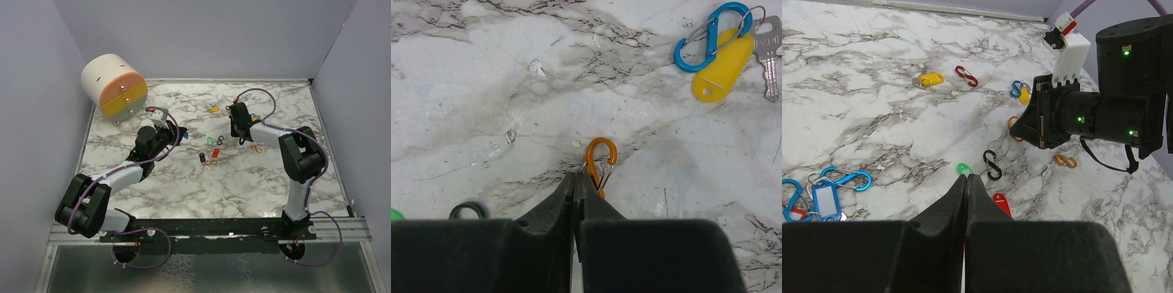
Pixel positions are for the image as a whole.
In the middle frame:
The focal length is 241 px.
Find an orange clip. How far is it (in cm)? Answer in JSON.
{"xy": [601, 158], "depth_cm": 15.6}
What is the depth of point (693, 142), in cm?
15.8
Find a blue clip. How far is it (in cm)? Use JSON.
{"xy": [711, 36], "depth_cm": 14.2}
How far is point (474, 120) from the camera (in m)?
0.150
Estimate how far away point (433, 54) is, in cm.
14.4
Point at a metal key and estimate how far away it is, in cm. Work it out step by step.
Pixel: (769, 55)
Edge pixels: (766, 17), (766, 98)
Apparent size = 98 − 17 = 81 px
Actual size ≈ 5.0 cm
Distance from the camera = focal length × actual size ÷ apparent size = 241 × 5.0 ÷ 81 = 14.9 cm
